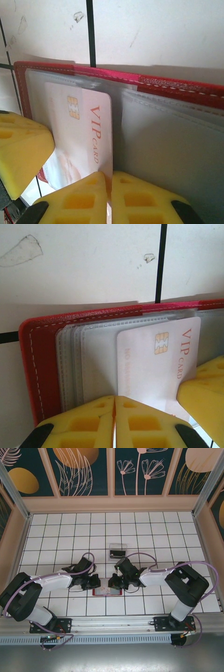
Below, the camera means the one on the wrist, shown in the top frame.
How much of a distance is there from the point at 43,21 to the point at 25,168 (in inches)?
3.33

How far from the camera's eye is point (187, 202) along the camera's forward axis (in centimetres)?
6.6

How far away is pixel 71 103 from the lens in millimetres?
99

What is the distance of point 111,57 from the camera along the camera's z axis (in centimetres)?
8.1

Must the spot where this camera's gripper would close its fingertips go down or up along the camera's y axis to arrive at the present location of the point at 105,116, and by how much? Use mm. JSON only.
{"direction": "up", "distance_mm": 33}

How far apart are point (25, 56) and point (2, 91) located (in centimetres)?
7.4

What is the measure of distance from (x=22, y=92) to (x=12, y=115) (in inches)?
0.86

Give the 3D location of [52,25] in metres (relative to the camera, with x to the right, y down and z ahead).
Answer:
(-0.032, -0.047, 0.099)

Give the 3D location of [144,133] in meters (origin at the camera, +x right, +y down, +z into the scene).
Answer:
(0.013, 0.009, 0.077)

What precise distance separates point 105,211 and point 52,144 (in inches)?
3.01

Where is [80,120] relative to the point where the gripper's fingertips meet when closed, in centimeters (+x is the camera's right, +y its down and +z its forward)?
(-1.5, -3.1, 0.4)

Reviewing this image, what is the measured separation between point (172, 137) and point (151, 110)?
12 mm

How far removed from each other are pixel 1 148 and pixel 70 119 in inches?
1.48

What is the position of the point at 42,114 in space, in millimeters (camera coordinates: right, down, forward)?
(-50, 2, 129)

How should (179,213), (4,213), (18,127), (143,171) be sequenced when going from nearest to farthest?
(179,213)
(143,171)
(18,127)
(4,213)

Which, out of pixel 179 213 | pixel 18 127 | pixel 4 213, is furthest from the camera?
pixel 4 213

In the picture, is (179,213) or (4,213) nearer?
(179,213)

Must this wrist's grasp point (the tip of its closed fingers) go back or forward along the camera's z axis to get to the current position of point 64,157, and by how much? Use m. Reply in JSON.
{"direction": "forward", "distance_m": 0.030}

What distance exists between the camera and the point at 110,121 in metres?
0.080

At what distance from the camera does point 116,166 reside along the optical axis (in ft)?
0.312

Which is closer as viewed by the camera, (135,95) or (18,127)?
(135,95)

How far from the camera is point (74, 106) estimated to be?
9.7 cm

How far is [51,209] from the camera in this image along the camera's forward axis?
0.190 ft

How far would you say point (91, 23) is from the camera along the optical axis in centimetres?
8.2

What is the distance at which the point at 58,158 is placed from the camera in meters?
0.131

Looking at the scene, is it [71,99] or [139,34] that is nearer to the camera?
[139,34]

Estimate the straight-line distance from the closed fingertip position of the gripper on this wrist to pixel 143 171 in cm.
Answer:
2.0
